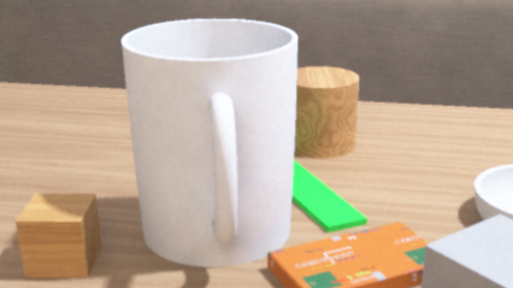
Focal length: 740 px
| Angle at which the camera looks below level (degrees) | 21° |
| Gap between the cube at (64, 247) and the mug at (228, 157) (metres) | 0.021 m |
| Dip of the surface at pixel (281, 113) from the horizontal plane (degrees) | 89° |
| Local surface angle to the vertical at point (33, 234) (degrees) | 0° |
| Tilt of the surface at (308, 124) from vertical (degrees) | 0° |
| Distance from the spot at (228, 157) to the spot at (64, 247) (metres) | 0.097 m |
